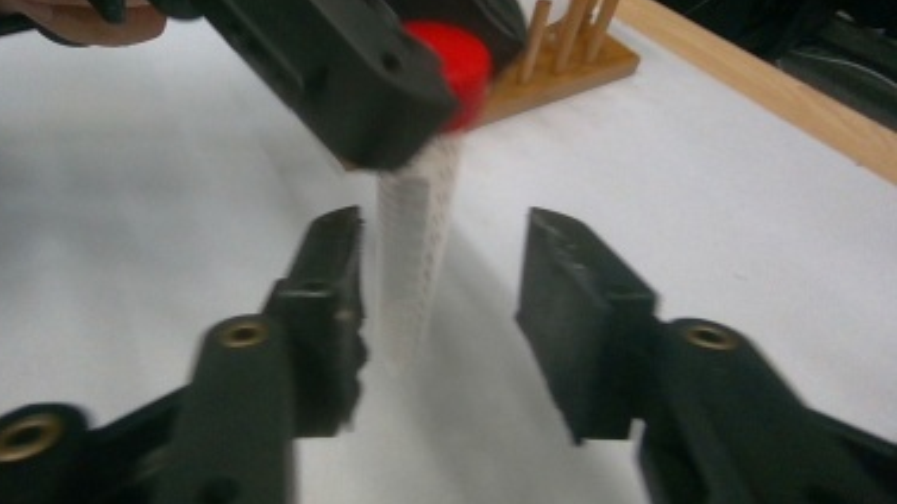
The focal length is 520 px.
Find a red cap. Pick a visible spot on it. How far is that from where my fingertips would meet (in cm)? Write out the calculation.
Where the fingertips would meet: pixel (432, 253), depth: about 11.2 cm
Red cap: pixel (453, 43), depth: about 9.3 cm
Forward = object depth - fingertip depth = 9.3 - 11.2 = -1.9 cm
Right of the fingertips: about 0.2 cm
Down from the fingertips: about -3.9 cm
Total distance = sqrt(forward^2 + right^2 + down^2) = sqrt((-1.9)^2 + 0.2^2 + (-3.9)^2) = 4.3 cm
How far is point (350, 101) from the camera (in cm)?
7.9
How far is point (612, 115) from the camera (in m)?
0.355
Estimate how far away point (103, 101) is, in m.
0.343
